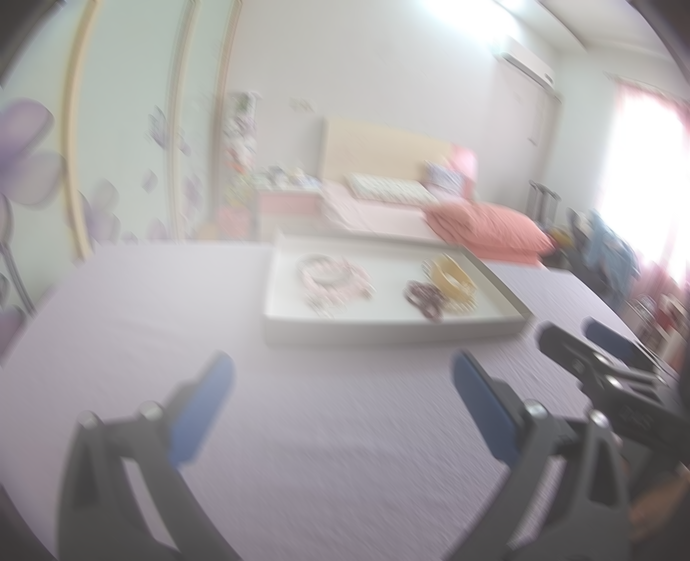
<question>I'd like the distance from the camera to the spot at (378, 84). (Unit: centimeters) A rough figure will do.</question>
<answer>175 centimetres, roughly.</answer>
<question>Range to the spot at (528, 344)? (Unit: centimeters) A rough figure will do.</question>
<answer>28 centimetres or so.</answer>
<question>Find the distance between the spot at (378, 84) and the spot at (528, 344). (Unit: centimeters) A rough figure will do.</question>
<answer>About 227 centimetres, straight-line.</answer>
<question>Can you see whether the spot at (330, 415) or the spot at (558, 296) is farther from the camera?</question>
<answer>My answer is the spot at (558, 296).</answer>
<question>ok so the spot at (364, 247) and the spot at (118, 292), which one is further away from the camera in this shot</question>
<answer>The spot at (364, 247), I'd say.</answer>
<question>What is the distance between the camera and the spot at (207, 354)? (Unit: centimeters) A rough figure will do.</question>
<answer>Roughly 21 centimetres from the viewpoint.</answer>
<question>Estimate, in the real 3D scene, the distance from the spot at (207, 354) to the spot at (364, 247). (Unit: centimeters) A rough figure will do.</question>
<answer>Looks like 28 centimetres.</answer>
